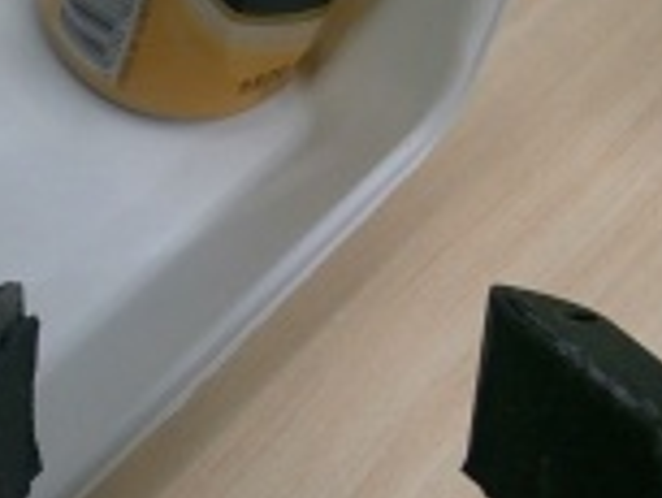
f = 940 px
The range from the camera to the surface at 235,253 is 7.4 inches.
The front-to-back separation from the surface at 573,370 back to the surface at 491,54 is 5.5 inches.
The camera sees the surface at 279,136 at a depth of 7.9 inches.
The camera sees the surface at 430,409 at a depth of 7.6 inches.
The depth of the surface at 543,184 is 8.7 inches.
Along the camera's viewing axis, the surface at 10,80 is 7.3 inches out.
